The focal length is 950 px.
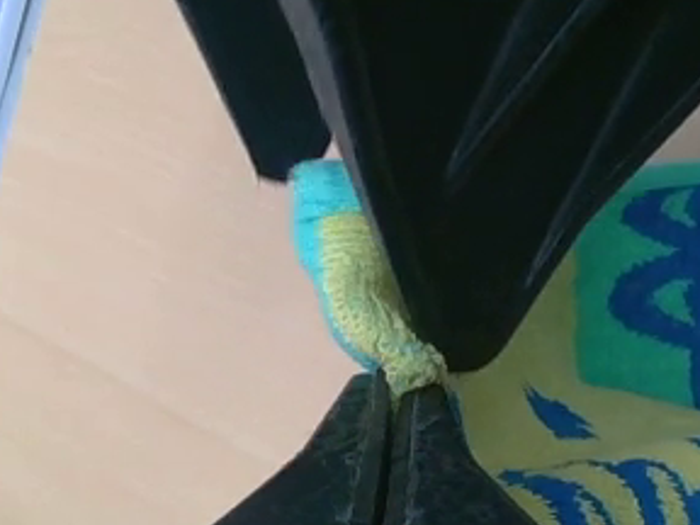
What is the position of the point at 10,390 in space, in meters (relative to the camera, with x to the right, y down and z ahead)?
(-0.190, 0.072, 0.551)

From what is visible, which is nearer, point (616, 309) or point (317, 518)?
point (317, 518)

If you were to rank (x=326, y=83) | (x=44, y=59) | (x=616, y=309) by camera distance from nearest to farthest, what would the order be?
(x=326, y=83) < (x=616, y=309) < (x=44, y=59)

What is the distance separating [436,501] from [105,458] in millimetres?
441

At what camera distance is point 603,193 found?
0.13 m

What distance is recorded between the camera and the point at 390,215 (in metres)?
0.12

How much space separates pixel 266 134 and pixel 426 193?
0.07 meters

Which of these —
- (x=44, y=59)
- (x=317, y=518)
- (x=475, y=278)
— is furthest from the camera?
(x=44, y=59)

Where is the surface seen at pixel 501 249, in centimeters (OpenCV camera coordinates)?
(2.2, -0.2, 13.5)

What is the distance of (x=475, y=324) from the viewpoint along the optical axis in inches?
5.50

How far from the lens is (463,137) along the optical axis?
12.3cm

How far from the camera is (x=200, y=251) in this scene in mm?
477

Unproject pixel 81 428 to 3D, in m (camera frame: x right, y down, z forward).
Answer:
(-0.141, 0.089, 0.516)

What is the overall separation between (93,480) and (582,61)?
0.44m

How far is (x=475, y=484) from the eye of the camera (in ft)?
0.31

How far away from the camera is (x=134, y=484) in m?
0.49

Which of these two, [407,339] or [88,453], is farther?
[88,453]

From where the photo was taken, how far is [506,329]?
143 mm

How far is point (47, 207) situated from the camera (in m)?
0.55

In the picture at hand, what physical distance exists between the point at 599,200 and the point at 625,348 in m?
0.23

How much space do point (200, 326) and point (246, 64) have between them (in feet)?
0.99

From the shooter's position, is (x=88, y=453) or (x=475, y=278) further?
(x=88, y=453)

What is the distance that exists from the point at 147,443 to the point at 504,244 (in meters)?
0.39
